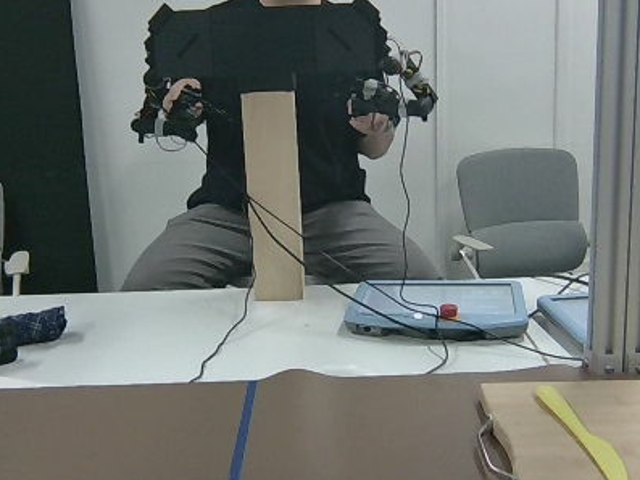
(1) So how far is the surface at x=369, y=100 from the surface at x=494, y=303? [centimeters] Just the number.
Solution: 47.3
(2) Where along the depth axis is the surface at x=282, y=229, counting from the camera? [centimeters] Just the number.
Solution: 141.1
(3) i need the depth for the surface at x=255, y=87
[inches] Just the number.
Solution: 53.1
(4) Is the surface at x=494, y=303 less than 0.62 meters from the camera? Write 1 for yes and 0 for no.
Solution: 0
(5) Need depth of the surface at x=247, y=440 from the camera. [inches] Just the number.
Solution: 27.7
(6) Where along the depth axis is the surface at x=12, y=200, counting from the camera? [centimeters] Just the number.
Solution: 251.8
